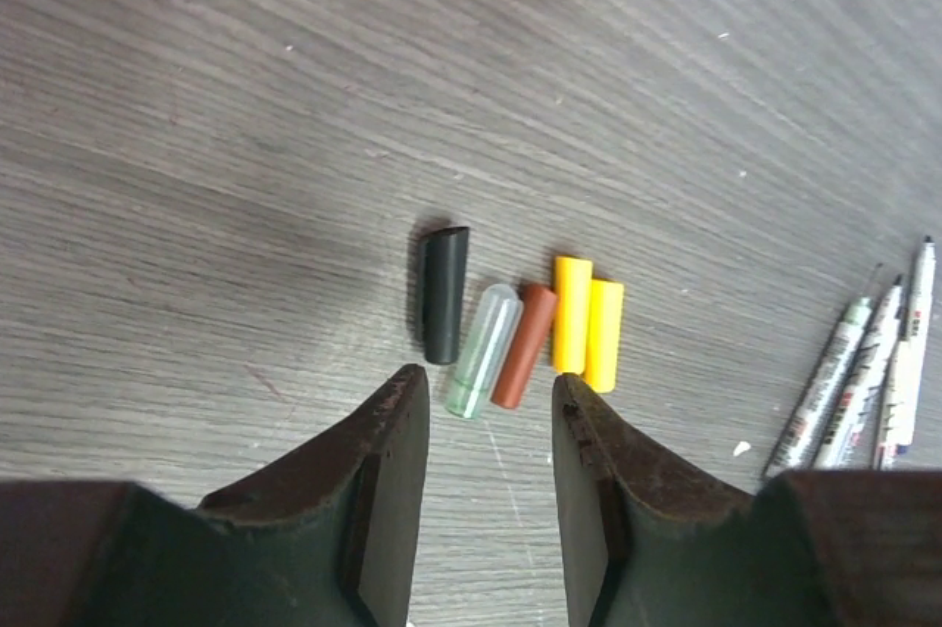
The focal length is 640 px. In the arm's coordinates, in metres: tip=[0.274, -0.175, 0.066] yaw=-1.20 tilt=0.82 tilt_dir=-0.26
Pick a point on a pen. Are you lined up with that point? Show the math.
Pen: pixel (863, 383)
Where the gripper would land if lowered straight down: (394, 330)
Error right in the image ≈ 0.257 m
Error up in the image ≈ -0.065 m
Image right, in the arm's axes = (cos(yaw), sin(yaw)) = (cos(-1.20), sin(-1.20)) = (0.362, -0.932)
Image up, in the arm's axes = (-sin(yaw), cos(yaw)) = (0.932, 0.362)
Move = error right × image right + error up × image up = 0.257 × (0.362, -0.932) + (-0.065) × (0.932, 0.362) = (0.032, -0.263) m
Goal = tip + move = (0.274, -0.175) + (0.032, -0.263) = (0.306, -0.438) m
Length of the move = √(0.032² + (-0.263)²) = 0.265 m
Lined up (within 0.02 m)? 0.265 ≥ 0.02, so no
